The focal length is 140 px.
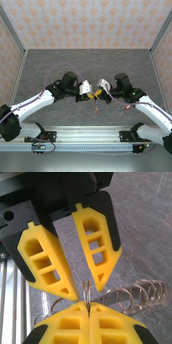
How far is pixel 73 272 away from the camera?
13.39 inches

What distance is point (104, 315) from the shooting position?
7.2 cm

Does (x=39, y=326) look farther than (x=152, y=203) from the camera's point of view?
No

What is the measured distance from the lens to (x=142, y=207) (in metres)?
0.428

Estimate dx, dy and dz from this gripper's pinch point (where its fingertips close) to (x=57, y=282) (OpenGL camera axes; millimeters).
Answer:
(-23, 17, -7)

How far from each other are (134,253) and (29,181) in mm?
304

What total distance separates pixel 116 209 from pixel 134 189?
12.5 cm

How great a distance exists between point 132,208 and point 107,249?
0.389 meters

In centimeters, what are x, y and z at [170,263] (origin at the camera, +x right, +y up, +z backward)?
(19.5, -1.3, -31.4)

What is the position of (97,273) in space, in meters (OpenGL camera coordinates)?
(0.008, -0.012, -0.102)

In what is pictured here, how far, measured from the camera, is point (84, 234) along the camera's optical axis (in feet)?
0.305

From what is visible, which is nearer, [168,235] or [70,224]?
[168,235]

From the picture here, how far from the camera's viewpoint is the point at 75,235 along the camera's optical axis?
1.335 feet

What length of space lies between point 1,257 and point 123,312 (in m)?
0.348

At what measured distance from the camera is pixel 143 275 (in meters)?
0.309

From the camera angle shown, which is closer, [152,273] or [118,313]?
[118,313]

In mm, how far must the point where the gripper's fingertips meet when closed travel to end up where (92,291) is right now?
218

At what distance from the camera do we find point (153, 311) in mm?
267

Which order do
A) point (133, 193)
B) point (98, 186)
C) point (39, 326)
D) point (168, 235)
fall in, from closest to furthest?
point (39, 326)
point (98, 186)
point (168, 235)
point (133, 193)

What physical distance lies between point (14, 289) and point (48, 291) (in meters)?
0.286

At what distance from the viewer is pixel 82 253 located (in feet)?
1.207

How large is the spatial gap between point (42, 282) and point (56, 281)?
11 mm

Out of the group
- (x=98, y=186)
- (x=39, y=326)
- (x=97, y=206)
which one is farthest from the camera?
(x=98, y=186)

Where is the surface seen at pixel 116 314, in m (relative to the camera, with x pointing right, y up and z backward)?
(0.016, -0.029, -0.072)

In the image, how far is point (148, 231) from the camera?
1.227 feet

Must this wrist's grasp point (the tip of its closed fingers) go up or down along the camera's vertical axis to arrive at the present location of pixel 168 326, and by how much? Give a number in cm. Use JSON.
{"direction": "down", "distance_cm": 9.1}

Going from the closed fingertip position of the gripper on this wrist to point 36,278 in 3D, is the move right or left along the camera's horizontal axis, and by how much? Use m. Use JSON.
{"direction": "left", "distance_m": 0.037}
